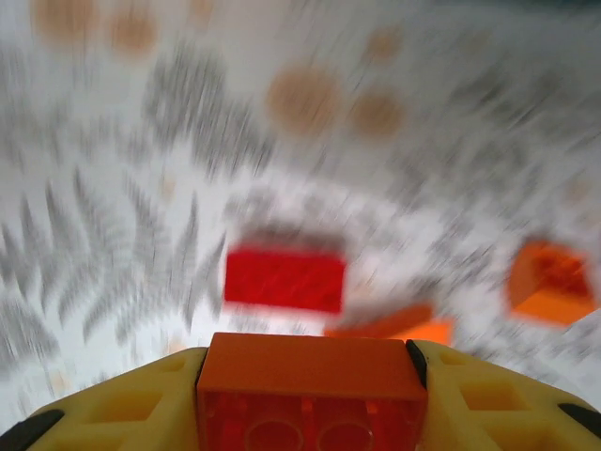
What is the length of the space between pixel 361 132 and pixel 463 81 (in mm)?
62

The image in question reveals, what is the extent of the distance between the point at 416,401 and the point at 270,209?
0.152 m

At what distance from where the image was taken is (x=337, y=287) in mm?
191

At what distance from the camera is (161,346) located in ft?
0.730

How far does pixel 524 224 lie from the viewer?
20.6cm

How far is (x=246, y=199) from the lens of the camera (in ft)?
0.697

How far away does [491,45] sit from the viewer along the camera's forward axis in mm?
199

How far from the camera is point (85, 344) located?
22.5cm

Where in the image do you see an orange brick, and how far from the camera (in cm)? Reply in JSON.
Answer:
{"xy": [310, 413], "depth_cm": 7.6}

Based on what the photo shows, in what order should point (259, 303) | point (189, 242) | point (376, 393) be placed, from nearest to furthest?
point (376, 393) → point (259, 303) → point (189, 242)

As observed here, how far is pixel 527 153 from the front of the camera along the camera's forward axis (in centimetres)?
20.3

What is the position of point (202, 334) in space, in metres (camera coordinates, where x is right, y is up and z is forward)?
(-0.061, -0.066, 0.221)

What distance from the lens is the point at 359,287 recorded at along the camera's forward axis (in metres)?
0.214

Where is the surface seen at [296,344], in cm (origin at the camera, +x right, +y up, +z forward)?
(-0.2, -2.8, 8.6)

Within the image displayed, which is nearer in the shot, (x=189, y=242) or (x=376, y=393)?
(x=376, y=393)

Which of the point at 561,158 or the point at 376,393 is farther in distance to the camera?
the point at 561,158

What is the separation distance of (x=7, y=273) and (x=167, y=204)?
4.39 inches

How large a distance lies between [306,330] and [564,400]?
0.537 feet
